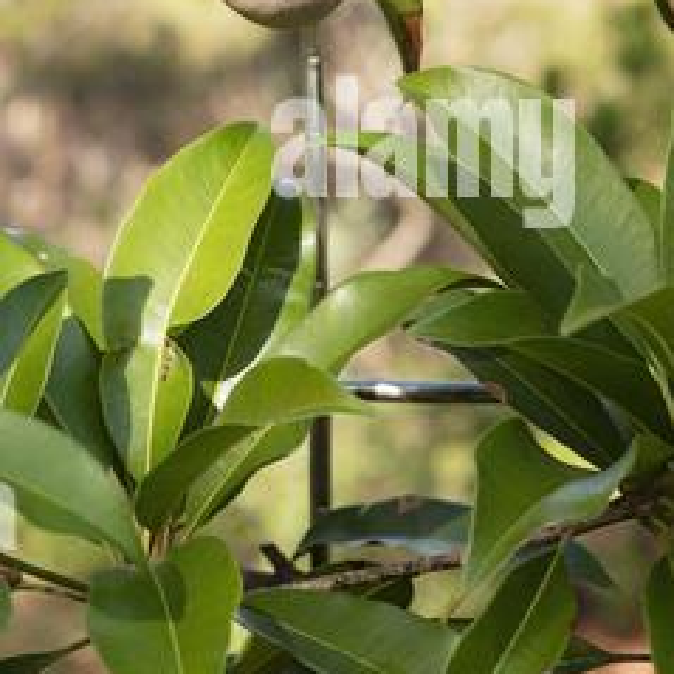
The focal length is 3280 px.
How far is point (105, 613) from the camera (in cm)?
105.0
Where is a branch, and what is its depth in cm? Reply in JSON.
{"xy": [430, 562], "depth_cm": 114.5}
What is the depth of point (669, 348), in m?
1.083
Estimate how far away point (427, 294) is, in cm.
111.4
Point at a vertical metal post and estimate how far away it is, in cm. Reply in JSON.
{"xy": [308, 40], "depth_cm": 131.9}
